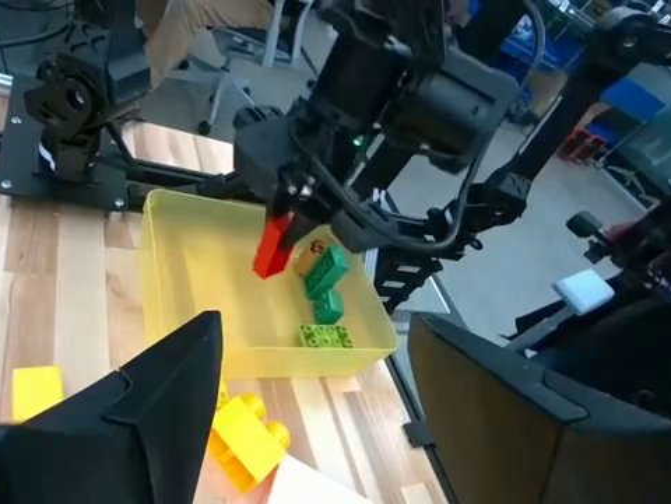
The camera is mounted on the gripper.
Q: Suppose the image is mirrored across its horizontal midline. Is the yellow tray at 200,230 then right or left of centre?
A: Left
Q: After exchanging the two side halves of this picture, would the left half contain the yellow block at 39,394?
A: No
